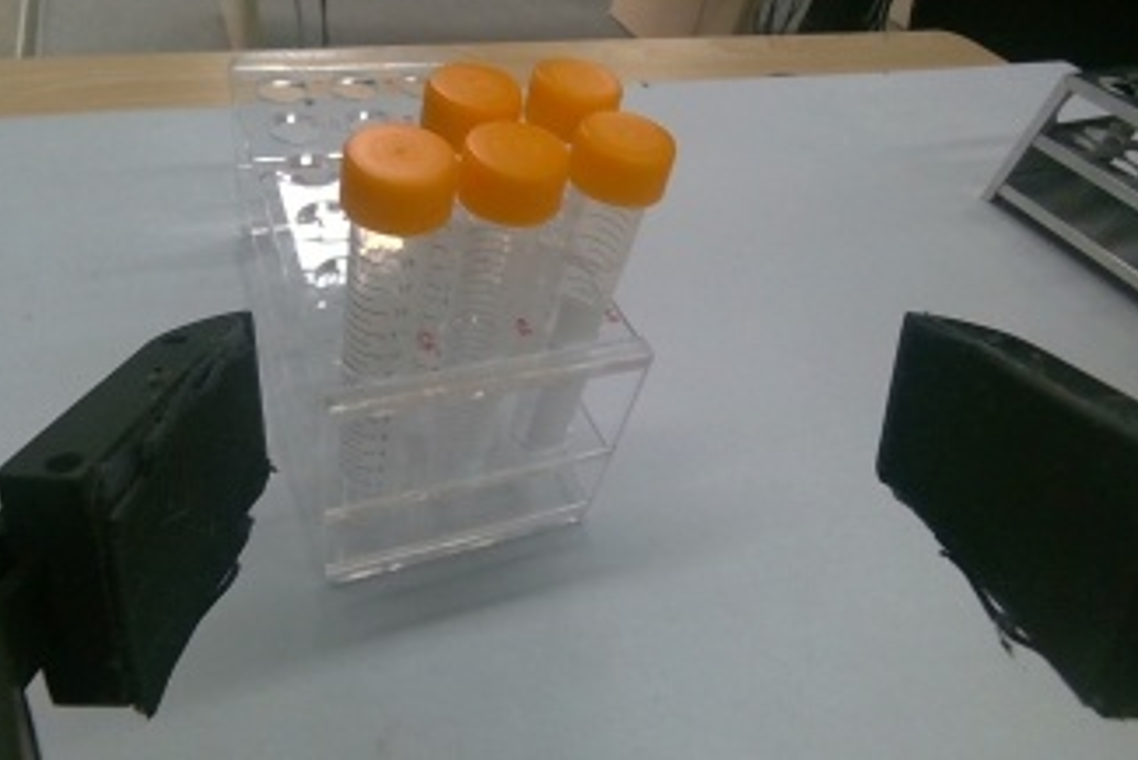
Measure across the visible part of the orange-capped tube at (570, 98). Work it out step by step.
Real size ≈ 1.9 cm
Edges: (531, 91), (617, 108)
Apparent size = √((617 - 531)² + (108 - 91)²) = 88 px
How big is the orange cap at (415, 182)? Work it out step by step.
Real size ≈ 2.1 cm
Edges: (341, 182), (456, 182)
Apparent size = 456 - 341 = 115 px
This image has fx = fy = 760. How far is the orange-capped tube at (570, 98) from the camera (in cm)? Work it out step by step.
Distance = focal length · real size / apparent size = 760 · 1.9 / 88 = 16.4 cm
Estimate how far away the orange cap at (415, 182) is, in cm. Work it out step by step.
Distance = focal length · real size / apparent size = 760 · 2.1 / 115 = 13.9 cm
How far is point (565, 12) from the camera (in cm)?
231.8
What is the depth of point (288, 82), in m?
0.252
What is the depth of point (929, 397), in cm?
9.0
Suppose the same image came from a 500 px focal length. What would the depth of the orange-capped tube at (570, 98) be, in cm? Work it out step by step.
Distance = focal length · real size / apparent size = 500 · 1.9 / 88 = 10.8 cm
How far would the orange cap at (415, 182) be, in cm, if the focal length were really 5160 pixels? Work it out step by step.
Distance = focal length · real size / apparent size = 5160 · 2.1 / 115 = 94.2 cm
